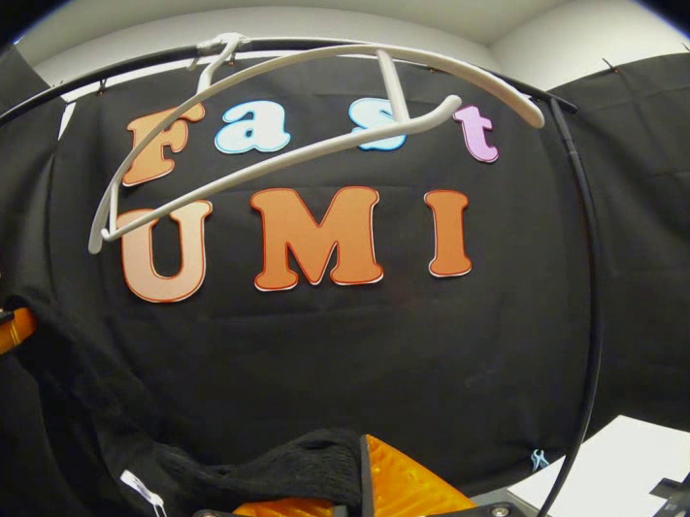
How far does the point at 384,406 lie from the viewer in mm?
821

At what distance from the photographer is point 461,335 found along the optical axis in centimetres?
89.2

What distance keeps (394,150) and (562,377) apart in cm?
118.6

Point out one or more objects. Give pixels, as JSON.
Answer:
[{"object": "black knit garment", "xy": [180, 464]}, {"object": "white sheet", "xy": [617, 478]}, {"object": "white label", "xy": [144, 492]}, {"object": "bare white hanger", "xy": [307, 144]}]

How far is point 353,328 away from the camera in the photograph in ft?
2.733

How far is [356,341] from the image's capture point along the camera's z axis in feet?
2.723

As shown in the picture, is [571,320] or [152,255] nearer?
[152,255]

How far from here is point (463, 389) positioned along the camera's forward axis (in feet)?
2.854

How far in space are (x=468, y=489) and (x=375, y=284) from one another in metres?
1.049

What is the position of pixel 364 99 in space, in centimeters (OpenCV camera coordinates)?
(6.7, -64.8, 97.3)

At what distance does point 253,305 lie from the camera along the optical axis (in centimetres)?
79.5

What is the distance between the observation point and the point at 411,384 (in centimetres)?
84.1

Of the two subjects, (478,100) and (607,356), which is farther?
(478,100)

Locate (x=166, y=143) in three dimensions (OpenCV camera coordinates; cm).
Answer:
(-55.8, -43.2, 80.4)

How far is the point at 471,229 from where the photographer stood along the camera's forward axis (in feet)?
3.158

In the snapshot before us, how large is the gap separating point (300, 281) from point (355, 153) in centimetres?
46.2

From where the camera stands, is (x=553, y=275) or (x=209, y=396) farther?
(x=553, y=275)

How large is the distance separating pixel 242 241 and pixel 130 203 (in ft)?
1.310
